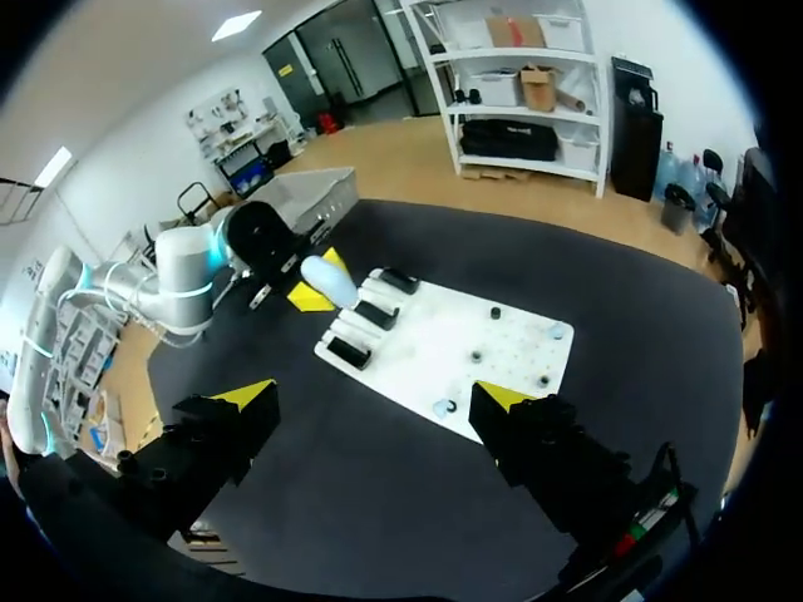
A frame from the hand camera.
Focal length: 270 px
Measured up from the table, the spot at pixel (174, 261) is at 190 mm.
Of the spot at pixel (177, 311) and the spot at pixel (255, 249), the spot at pixel (255, 249) is higher.
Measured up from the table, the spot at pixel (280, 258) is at 134 mm.
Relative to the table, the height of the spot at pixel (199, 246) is 177 mm.
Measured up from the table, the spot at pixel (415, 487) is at 0 mm.
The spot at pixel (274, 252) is 141 mm above the table.
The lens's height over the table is 284 mm.
